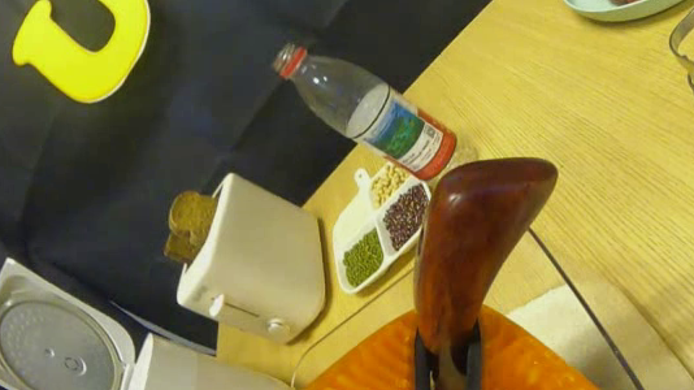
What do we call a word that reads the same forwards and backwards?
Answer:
It is called a palindrome.
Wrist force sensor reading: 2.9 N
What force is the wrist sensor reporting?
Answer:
The wrist sensor is reporting a force of 2.9 N.
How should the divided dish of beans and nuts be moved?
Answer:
Keep it level and move it slowly so that nothing spills out.
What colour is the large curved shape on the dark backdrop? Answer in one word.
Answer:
Yellow
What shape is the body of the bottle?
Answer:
It is roughly a cylinder that narrows towards the neck.
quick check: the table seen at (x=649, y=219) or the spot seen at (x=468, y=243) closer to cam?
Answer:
The spot seen at (x=468, y=243)
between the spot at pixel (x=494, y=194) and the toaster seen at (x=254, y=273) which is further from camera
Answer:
The toaster seen at (x=254, y=273)
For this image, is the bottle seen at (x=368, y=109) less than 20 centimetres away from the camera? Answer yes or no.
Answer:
No
